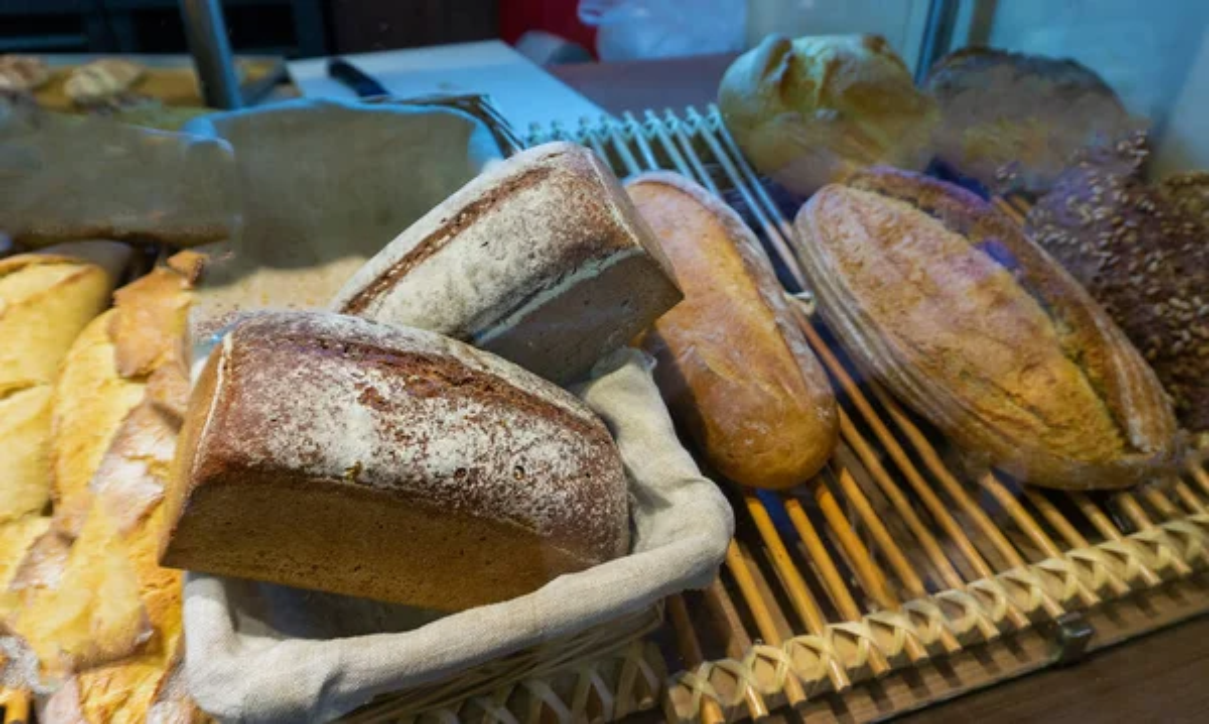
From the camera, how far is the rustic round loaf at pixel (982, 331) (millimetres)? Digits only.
583
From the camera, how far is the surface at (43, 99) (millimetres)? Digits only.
561
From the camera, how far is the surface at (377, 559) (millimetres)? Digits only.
392
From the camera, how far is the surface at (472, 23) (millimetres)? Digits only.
724
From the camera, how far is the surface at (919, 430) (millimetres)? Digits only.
600
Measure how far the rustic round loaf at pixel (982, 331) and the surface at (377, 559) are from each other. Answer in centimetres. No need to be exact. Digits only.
38
